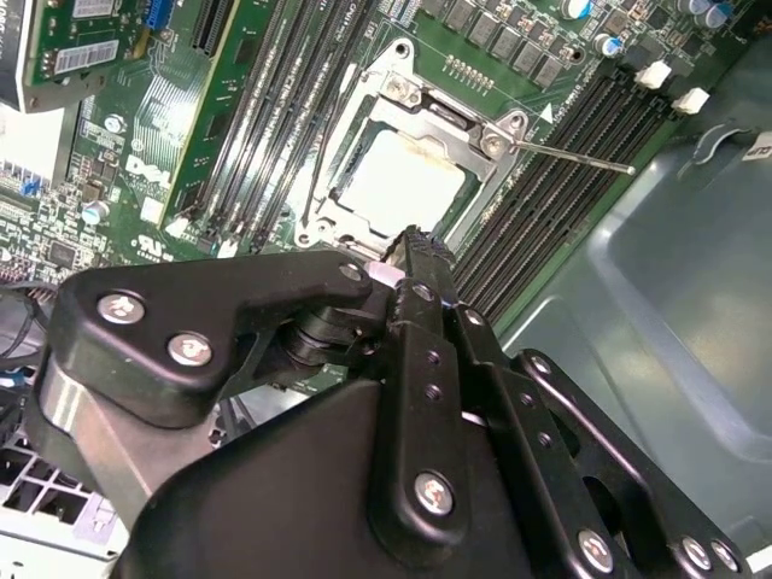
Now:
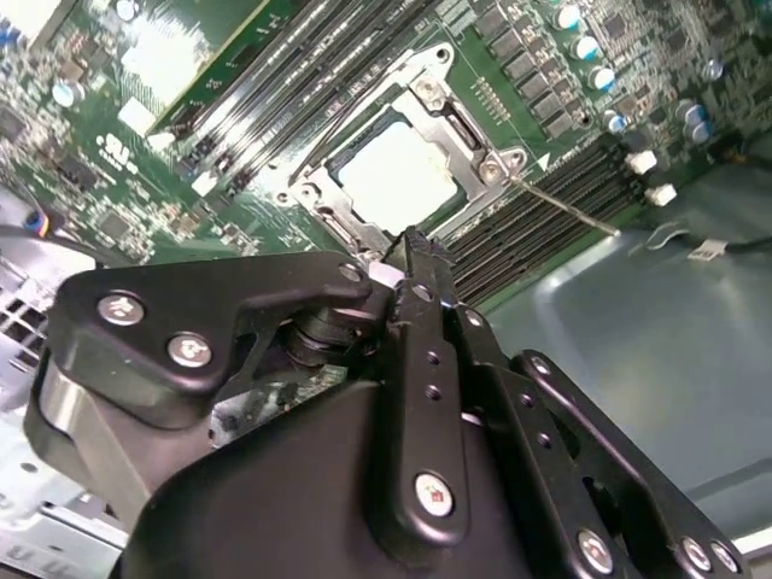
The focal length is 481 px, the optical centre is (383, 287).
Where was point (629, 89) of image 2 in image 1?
[613, 4]
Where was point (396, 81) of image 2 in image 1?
[366, 93]
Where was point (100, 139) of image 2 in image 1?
[134, 242]
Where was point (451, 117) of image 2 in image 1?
[433, 107]
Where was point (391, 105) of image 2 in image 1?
[370, 117]
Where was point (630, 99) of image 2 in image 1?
[618, 13]
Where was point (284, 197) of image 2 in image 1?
[305, 238]
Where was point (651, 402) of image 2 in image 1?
[741, 338]
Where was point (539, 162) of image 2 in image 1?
[543, 116]
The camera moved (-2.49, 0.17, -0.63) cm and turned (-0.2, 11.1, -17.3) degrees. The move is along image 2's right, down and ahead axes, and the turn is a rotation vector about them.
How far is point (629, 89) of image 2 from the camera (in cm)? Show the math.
Same point in image 1: (613, 4)
Lens distortion: small
With the camera's turn undone = (613, 4) rotated by (0.2, -11.1, 17.3) degrees = (574, 87)
Parallax in x = 574 - 629 = -55 px
Pixels from centre = 574 - 383 = 191 px
Depth = (focal length * move right - pixels from centre * move ahead) / parallax = (481 * (-2.49) - 191 * (-0.63)) / (-55) = (-1197.69 - (-120.33)) / (-55) = -1077.36 / (-55) = 19.6 cm
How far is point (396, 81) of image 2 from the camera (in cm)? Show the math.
Same point in image 1: (366, 93)
Lens distortion: small
With the camera's turn undone = (366, 93) rotated by (0.2, -11.1, 17.3) degrees = (333, 78)
Parallax in x = 333 - 396 = -63 px
Pixels from centre = 333 - 383 = -50 px
Depth = (focal length * move right - pixels from centre * move ahead) / parallax = (481 * (-2.49) - (-50) * (-0.63)) / (-63) = (-1197.69 - 31.5) / (-63) = -1229.19 / (-63) = 19.5 cm
